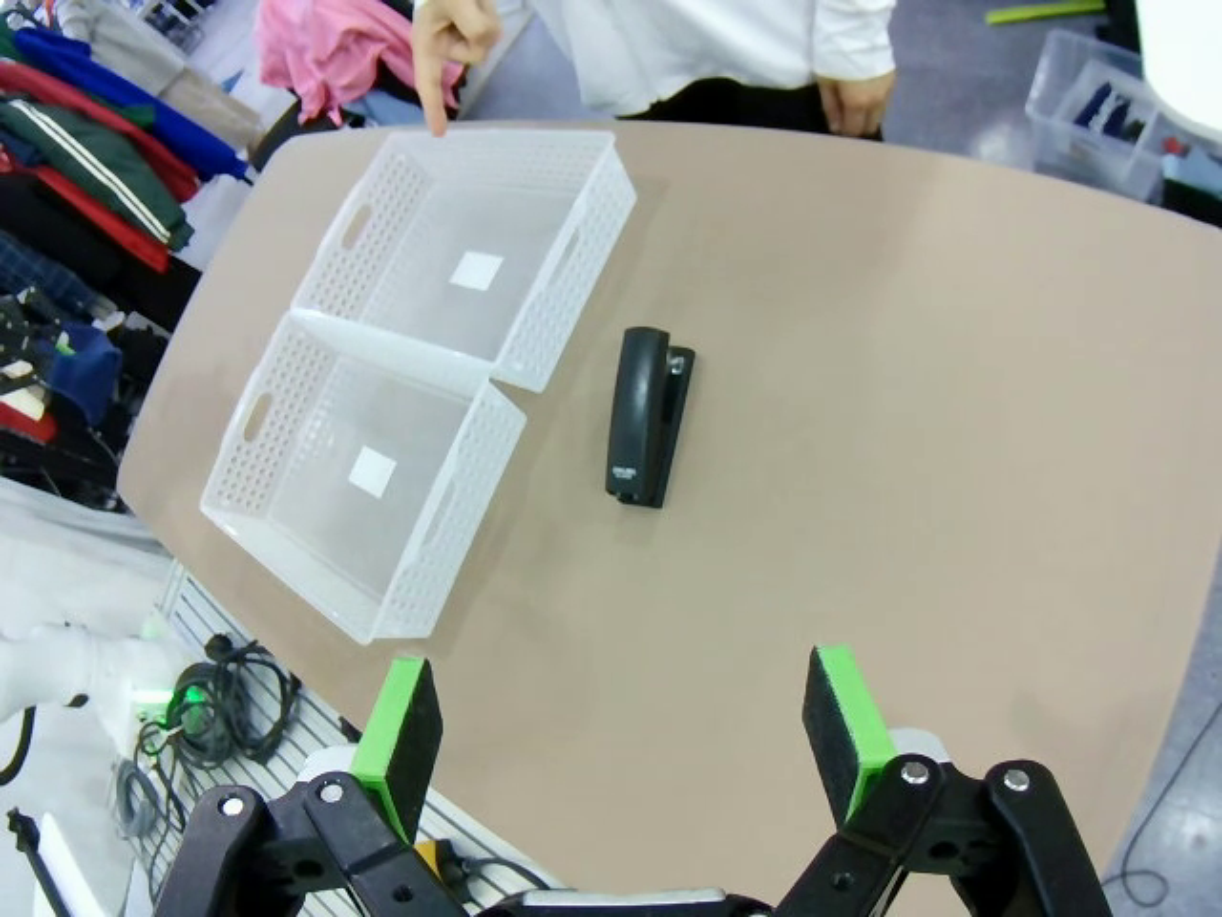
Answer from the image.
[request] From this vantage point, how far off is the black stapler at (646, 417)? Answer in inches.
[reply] 17.6
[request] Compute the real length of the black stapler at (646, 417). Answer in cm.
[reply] 11.4
